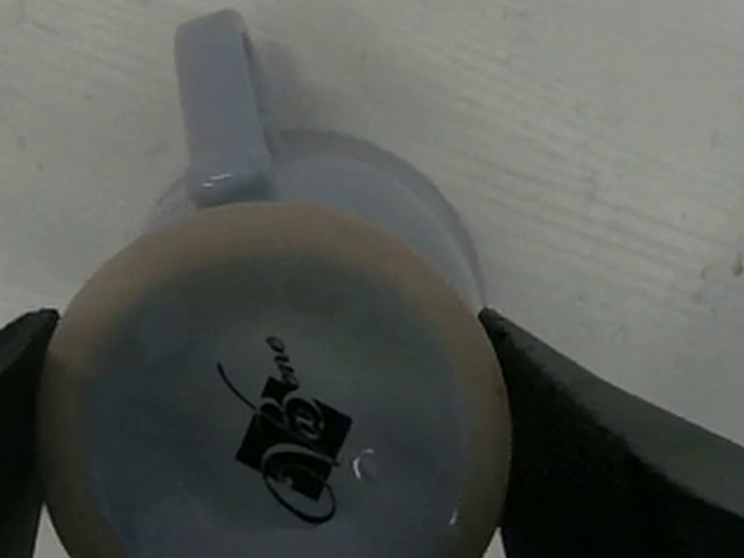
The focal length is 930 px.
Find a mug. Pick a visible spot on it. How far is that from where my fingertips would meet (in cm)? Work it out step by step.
Where the fingertips would meet: pixel (261, 314), depth ≈ 14.9 cm
Mug: pixel (276, 401), depth ≈ 12.1 cm
Forward = object depth - fingertip depth = 12.1 - 14.9 = -2.8 cm
Right of the fingertips ≈ 0.2 cm
Down from the fingertips ≈ 0.8 cm
Distance = sqrt(forward^2 + right^2 + down^2) = sqrt((-2.8)^2 + 0.2^2 + 0.8^2) = 2.9 cm
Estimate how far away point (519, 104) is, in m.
0.214
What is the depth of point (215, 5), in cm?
21.9
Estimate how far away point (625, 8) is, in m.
0.210
